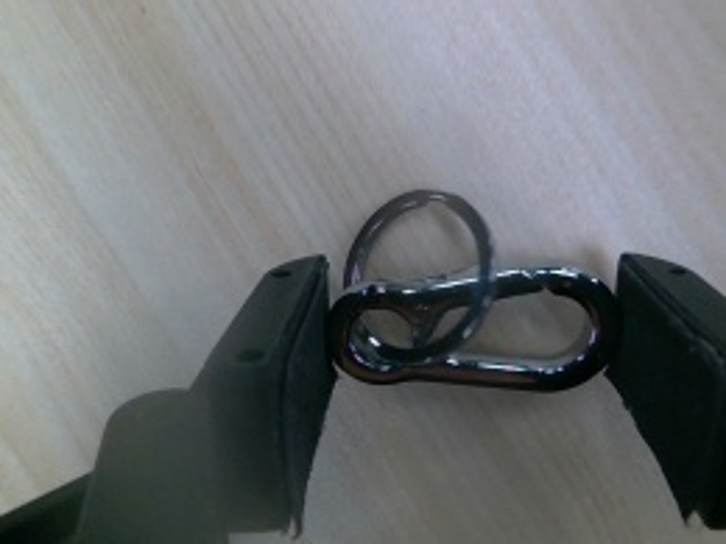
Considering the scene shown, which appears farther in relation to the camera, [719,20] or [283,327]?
[719,20]

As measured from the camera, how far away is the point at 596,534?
118 mm

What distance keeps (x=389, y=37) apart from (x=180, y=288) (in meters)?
0.061

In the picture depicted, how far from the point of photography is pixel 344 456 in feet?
0.396

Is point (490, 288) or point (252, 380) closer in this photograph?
point (252, 380)

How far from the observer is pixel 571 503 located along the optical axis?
118mm

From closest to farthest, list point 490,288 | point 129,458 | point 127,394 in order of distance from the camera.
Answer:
1. point 129,458
2. point 490,288
3. point 127,394

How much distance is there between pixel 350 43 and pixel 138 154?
44 millimetres

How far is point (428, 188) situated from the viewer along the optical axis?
0.112 meters

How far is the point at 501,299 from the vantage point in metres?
0.108

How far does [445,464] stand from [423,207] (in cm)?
5.1

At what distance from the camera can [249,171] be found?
0.377ft

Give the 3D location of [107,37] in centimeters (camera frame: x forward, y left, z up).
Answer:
(11.4, 4.6, 4.3)

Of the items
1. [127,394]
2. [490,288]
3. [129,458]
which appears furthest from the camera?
[127,394]

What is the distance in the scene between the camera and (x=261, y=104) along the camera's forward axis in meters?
0.113

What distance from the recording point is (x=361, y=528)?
12.2cm

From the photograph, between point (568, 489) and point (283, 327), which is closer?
point (283, 327)

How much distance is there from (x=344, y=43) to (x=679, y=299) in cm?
7.2

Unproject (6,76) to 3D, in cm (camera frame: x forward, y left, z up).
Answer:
(11.6, 6.5, 3.6)

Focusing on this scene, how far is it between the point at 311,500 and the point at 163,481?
6.8 centimetres

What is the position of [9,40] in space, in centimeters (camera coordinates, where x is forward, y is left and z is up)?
(11.5, 6.4, 4.2)

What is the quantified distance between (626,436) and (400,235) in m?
0.059

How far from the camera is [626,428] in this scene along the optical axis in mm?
115
